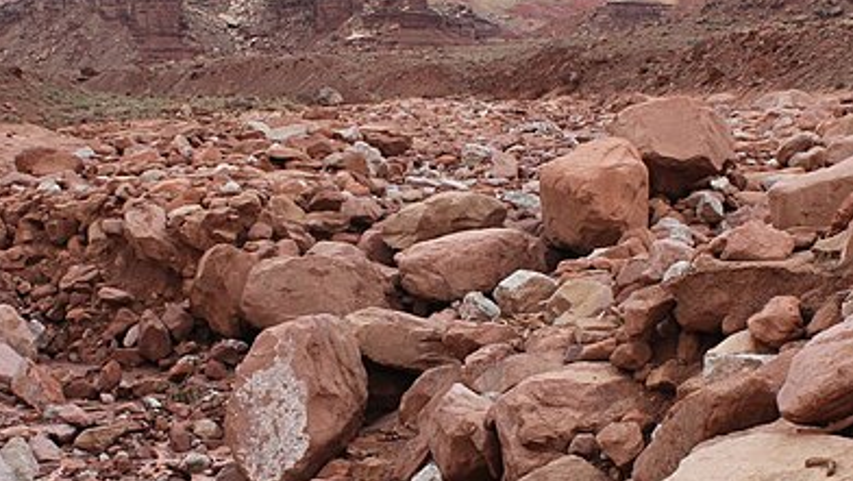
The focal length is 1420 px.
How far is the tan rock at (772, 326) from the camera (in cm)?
653.9
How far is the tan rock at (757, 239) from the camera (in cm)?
731.6
